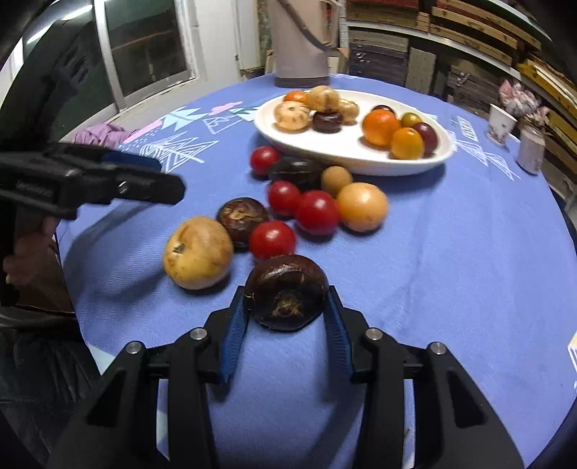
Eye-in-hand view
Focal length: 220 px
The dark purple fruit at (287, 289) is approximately 39 millimeters in width.
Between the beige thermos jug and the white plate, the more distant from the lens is the beige thermos jug.
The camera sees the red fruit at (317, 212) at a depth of 143 millimeters.
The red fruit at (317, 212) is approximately 29 millimeters in width.
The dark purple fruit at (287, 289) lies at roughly 98 millimeters from the camera.
